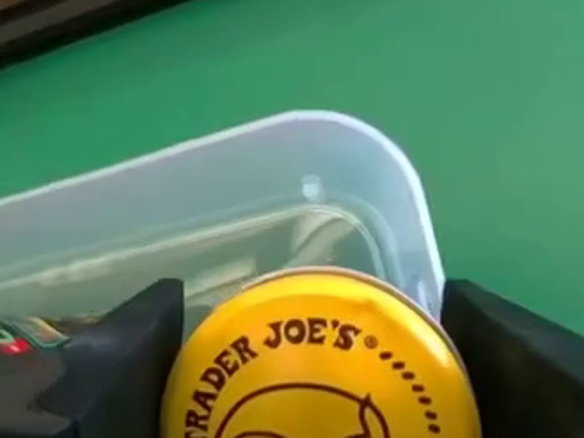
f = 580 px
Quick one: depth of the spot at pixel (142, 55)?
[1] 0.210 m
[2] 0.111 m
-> [1]
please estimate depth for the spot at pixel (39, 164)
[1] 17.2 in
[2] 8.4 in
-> [2]
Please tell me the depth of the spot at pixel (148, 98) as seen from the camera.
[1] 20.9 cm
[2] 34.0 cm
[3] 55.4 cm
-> [1]
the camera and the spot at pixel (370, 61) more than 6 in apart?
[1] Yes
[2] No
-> [1]
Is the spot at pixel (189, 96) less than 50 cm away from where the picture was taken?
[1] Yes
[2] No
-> [1]
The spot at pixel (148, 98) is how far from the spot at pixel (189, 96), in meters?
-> 0.016 m
